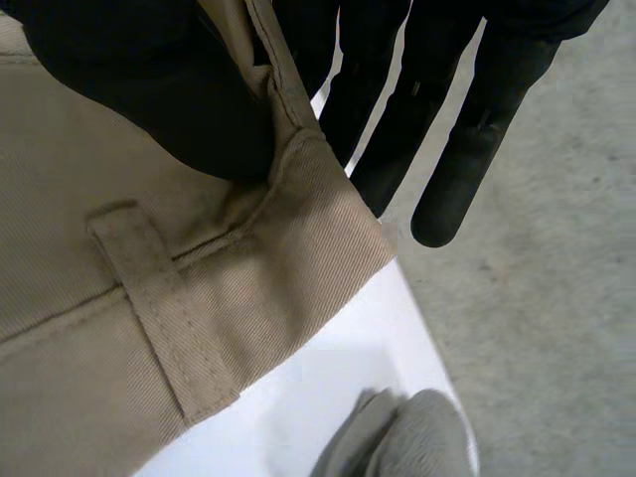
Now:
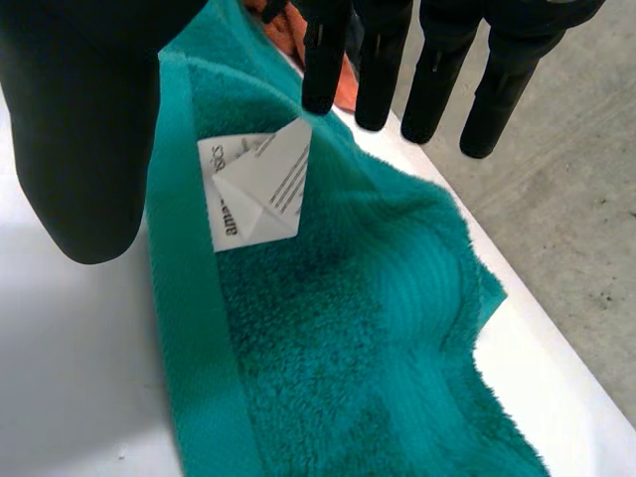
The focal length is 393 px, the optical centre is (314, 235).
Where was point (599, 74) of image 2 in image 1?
out of view
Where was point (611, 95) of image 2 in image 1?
out of view
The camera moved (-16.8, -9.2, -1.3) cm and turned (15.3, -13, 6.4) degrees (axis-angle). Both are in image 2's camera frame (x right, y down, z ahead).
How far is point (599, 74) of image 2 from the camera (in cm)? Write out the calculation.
In image 1: out of view, so can't triangulate
Depth: about 55.3 cm
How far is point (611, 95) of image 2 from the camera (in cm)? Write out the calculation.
In image 1: out of view, so can't triangulate
Depth: about 54.3 cm
